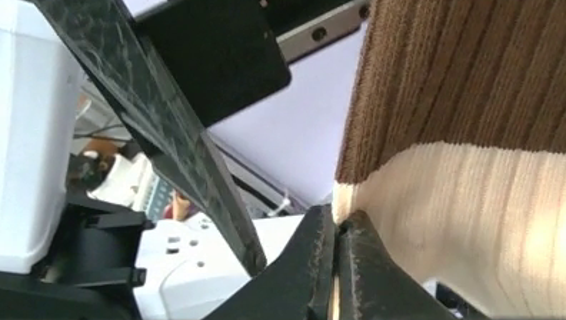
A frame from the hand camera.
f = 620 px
Estimate how far from the lens the surface at (563, 87) is. [metres] Number only.
0.125
What is the distance between the camera and the surface at (392, 123)? [metres] Number only.
0.122
How far does the surface at (80, 285) lie from the point of view of this shot? [metres] Number only.
0.398
distance from the surface at (80, 285) to the surface at (330, 256)? [metres] Number only.
0.321
What distance separates the surface at (318, 43) from the camera? [metres] Number only.
0.228
Could you estimate how far the surface at (107, 319) is from the camera? [metres] Number only.
0.399
How far does the surface at (499, 202) lie from the point of view of this shot? [metres] Number only.
0.135
Would you say the surface at (330, 256) lies more than 0.2 metres from where the camera is? Yes or no?
no
